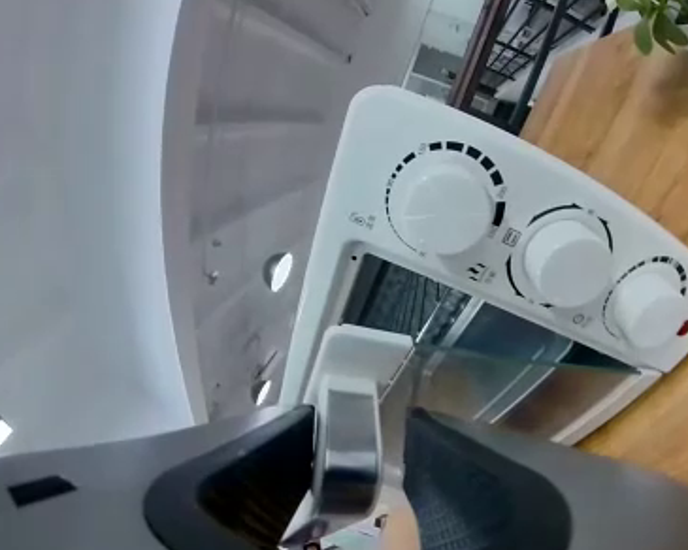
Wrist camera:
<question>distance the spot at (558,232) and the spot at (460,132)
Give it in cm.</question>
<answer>6 cm</answer>
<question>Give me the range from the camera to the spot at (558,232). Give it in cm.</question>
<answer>10 cm</answer>
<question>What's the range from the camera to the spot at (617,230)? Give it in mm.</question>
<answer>93 mm</answer>
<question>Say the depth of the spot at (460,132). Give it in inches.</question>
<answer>4 in</answer>
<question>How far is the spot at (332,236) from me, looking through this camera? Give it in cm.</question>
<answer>15 cm</answer>
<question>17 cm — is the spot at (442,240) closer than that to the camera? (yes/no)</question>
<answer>Yes</answer>
